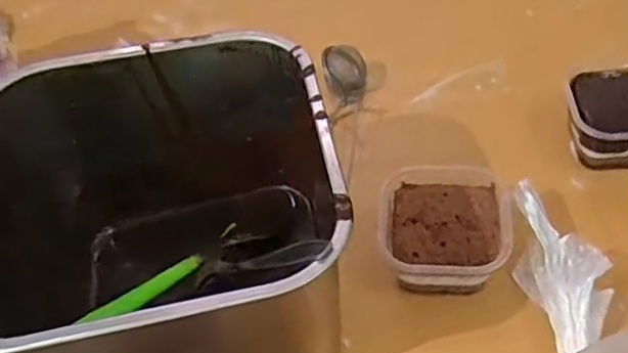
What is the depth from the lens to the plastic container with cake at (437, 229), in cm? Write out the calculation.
Opposite edges: (377, 232), (512, 232)
Real size parallel to the image plane ≈ 8.4 cm
Size in pixels = 512 - 377 = 135 px
Focal length ≈ 640 px
Depth = focal length × real size / size in pixels = 640 × 8.4 / 135 = 39.8 cm
